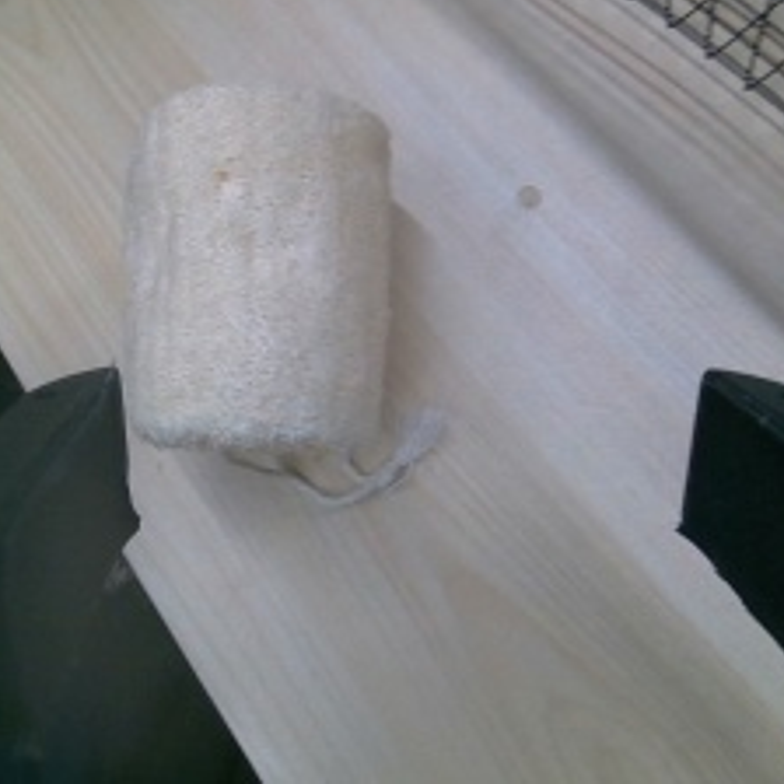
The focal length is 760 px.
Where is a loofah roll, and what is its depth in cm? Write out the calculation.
Location: (260, 295)
Opposite edges: (126, 320), (391, 273)
Size in the image = √((391 − 126)² + (320 − 273)²) = 269 px
Real size ≈ 6.0 cm
Depth = focal length × real size ÷ size in the image = 760 × 6.0 ÷ 269 = 17.0 cm
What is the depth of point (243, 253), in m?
0.16
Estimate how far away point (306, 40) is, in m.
0.23
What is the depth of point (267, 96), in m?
0.16
